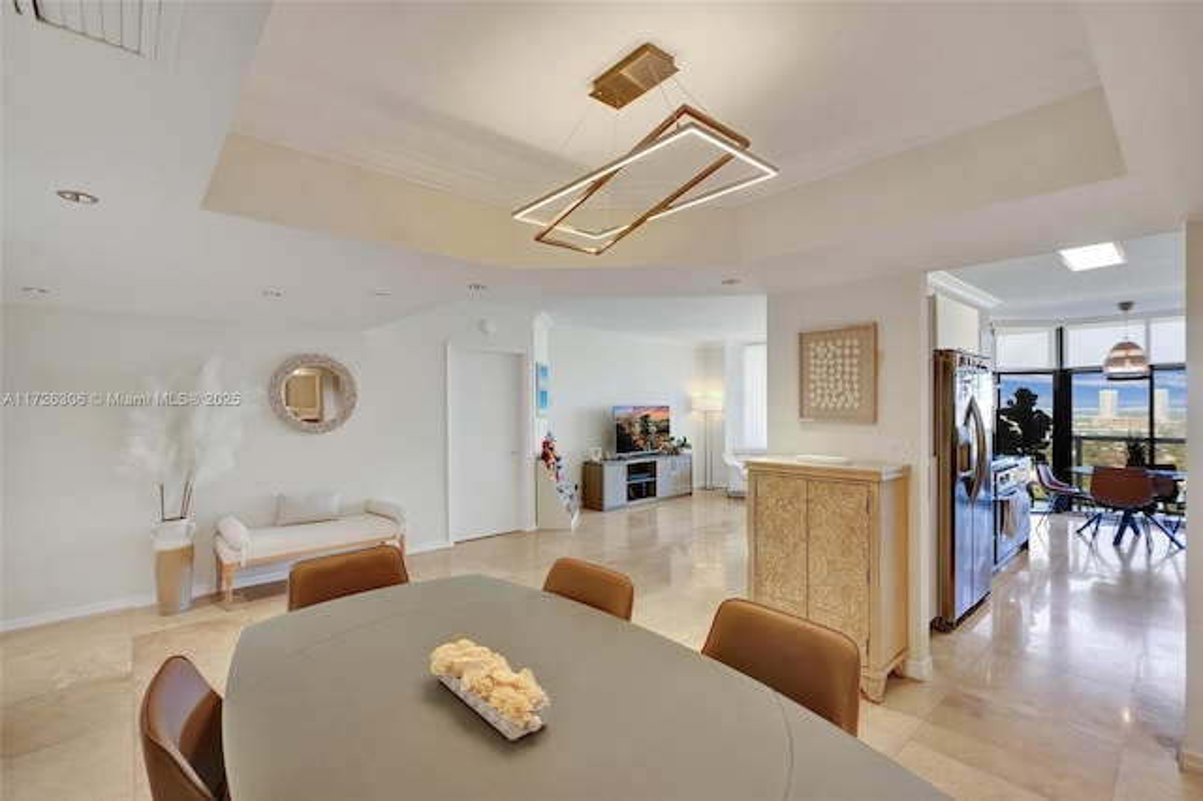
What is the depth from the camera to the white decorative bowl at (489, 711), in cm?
131.9
